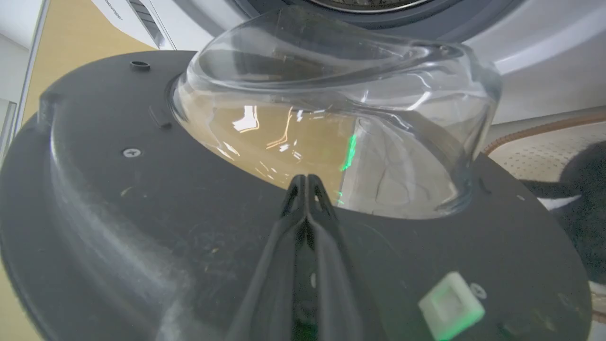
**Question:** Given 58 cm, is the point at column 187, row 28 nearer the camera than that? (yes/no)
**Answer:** Yes

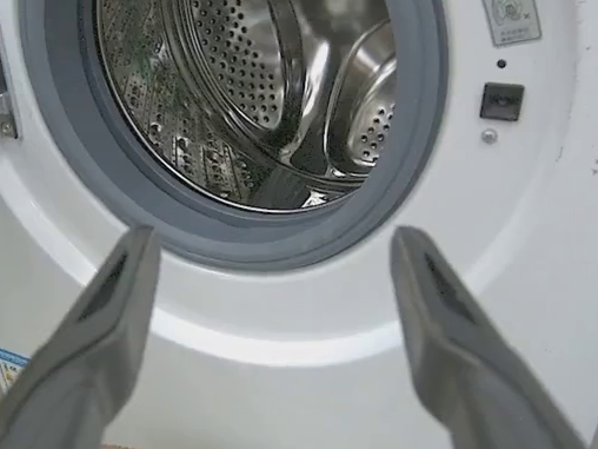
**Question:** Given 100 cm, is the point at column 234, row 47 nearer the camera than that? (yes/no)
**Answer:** Yes

